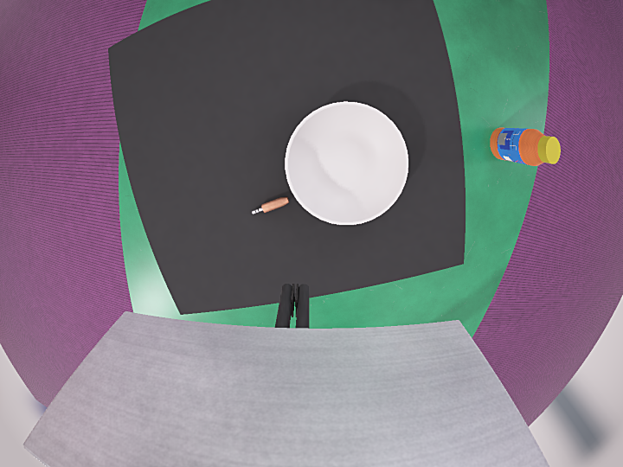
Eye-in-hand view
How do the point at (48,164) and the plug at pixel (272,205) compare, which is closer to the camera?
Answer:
The plug at pixel (272,205)
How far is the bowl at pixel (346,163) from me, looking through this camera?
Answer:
Around 281 millimeters
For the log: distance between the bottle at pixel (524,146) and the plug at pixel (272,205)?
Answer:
Around 296 millimeters
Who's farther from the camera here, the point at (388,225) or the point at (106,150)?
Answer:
The point at (106,150)
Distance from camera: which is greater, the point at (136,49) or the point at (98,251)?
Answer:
The point at (98,251)
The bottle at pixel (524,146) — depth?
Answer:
Around 215 millimeters
